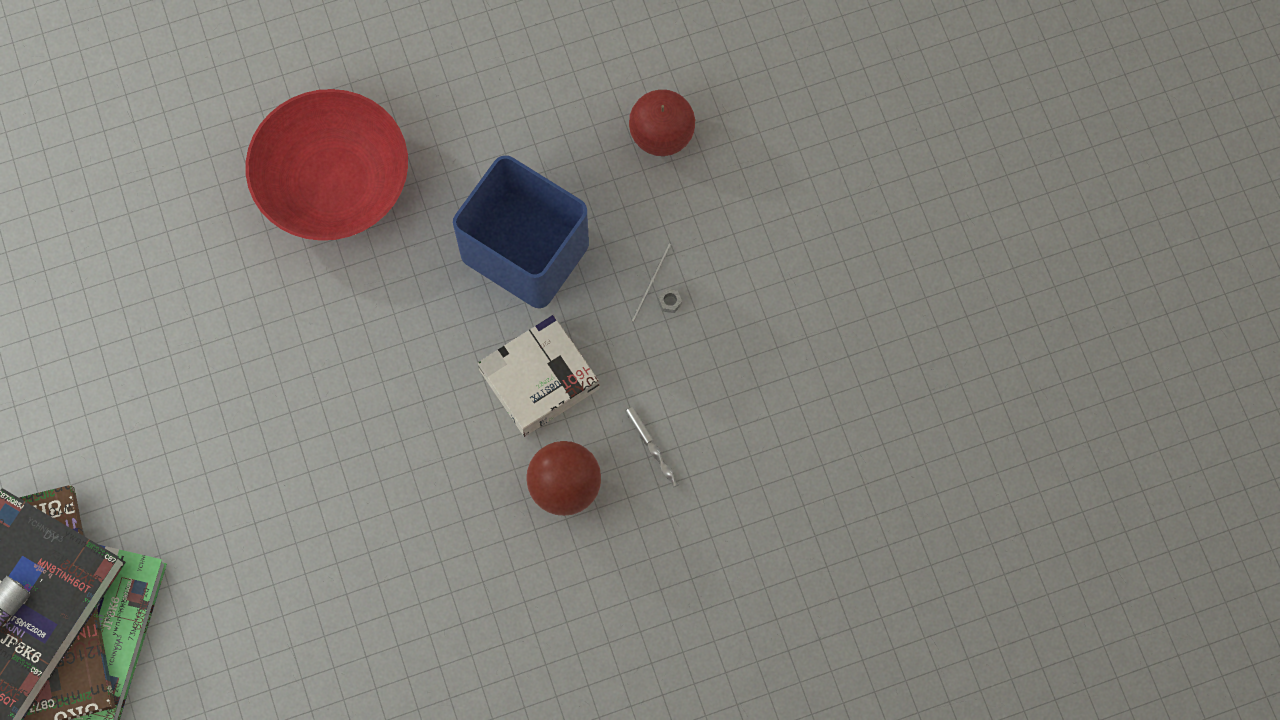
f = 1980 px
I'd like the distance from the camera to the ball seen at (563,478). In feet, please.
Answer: 6 feet.
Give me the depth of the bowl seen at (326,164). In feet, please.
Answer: 6 feet.
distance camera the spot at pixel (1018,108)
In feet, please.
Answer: 6 feet.
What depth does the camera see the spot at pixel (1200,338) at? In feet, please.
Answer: 6 feet.
